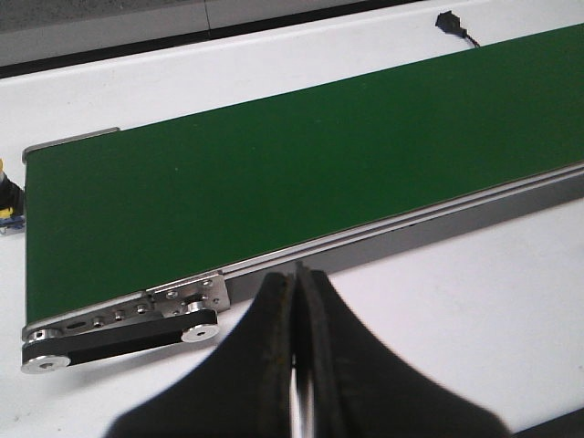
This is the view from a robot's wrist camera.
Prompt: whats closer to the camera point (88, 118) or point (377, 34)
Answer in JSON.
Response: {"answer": "point (88, 118)"}

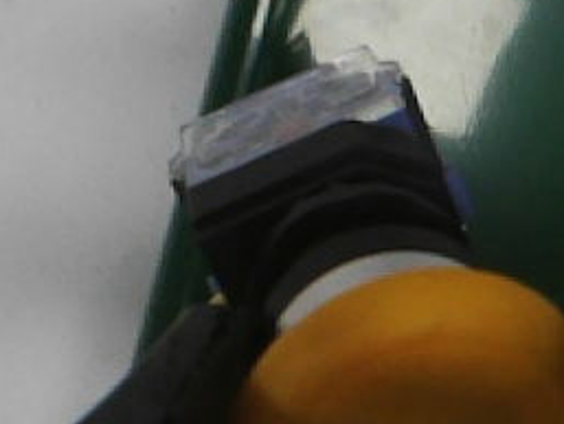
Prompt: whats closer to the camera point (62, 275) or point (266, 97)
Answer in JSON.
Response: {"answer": "point (266, 97)"}

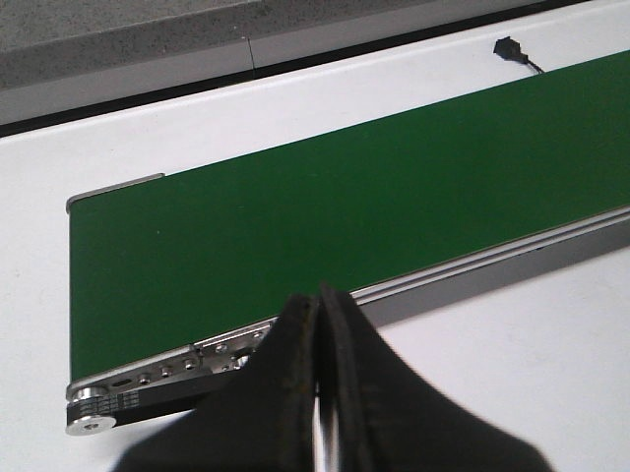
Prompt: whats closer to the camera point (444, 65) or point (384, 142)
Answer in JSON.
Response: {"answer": "point (384, 142)"}

